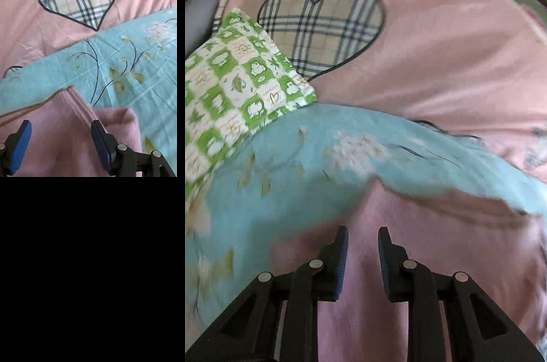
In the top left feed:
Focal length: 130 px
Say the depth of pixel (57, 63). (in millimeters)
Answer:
About 247mm
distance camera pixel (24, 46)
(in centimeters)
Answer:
About 29.4cm
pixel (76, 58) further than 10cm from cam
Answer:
Yes
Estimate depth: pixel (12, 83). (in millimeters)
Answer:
About 262mm
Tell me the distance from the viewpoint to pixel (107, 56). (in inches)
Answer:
About 8.2in
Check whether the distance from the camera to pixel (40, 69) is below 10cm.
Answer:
No
